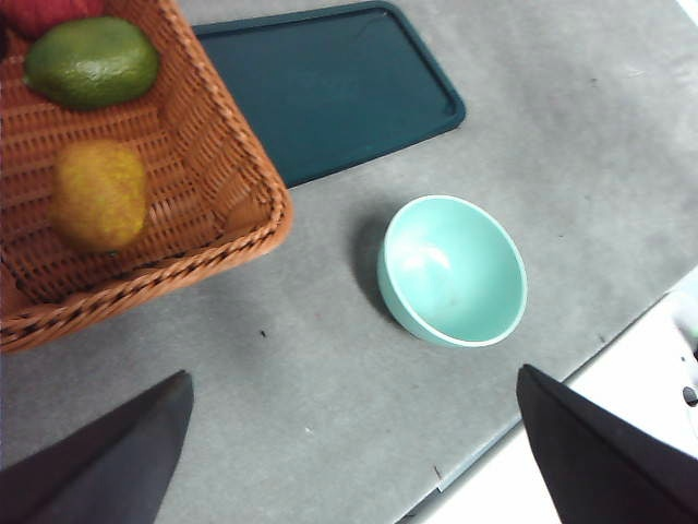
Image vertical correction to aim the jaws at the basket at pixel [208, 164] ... up
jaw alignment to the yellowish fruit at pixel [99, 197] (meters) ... 0.148 left; 0.006 up
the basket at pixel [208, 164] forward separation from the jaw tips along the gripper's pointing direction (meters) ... 0.247
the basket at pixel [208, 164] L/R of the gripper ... left
